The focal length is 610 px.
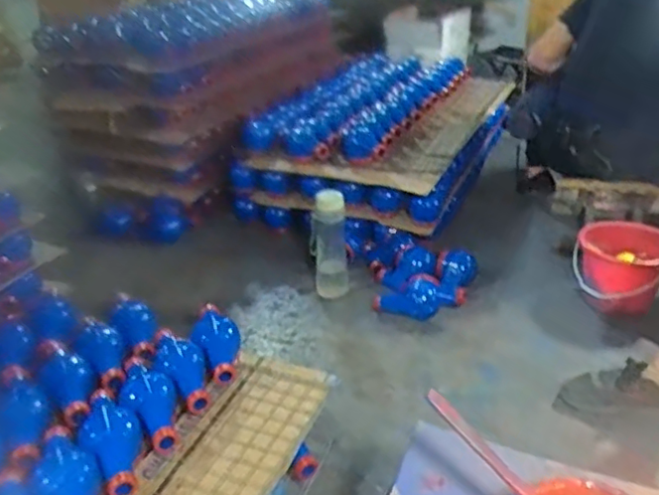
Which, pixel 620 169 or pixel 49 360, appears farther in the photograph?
pixel 620 169

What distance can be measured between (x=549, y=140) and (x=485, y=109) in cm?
47.1

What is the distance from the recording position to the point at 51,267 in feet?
4.804

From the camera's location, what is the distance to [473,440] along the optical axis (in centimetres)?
61.6

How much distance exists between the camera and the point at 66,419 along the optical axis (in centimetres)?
98.1

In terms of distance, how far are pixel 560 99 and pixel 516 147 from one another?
710mm

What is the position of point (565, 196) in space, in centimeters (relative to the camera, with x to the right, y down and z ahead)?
(71.2, -15.4, 183.6)

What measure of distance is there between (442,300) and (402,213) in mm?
312

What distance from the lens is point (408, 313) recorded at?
140.0cm

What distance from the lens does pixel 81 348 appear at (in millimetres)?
1138

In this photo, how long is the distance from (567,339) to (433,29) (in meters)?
1.722

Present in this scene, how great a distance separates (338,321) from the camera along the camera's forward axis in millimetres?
1447

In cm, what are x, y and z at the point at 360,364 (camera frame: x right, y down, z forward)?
(6.9, 25.6, 133.6)

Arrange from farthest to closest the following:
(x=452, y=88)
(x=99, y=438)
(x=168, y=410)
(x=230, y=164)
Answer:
(x=452, y=88)
(x=230, y=164)
(x=168, y=410)
(x=99, y=438)

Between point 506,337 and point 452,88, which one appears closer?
point 506,337

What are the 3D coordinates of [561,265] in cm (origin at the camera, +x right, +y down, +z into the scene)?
(62.7, 5.0, 164.4)

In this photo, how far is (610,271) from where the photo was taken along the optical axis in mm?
1437

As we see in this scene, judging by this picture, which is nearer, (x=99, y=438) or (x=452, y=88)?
(x=99, y=438)

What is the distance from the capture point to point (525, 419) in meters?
1.199

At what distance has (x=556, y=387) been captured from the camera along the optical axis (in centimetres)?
127.3

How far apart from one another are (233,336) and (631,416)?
0.744 metres

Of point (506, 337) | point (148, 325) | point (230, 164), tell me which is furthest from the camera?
point (230, 164)

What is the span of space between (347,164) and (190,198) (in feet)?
1.706
